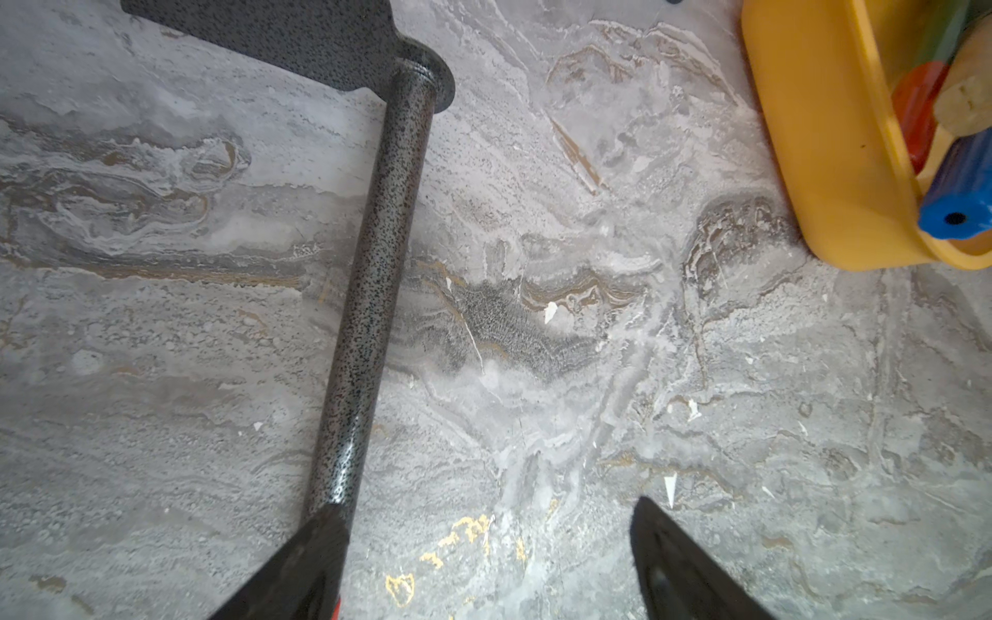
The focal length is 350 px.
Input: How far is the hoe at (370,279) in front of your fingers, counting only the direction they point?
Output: 7.8 cm
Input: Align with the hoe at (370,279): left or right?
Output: left
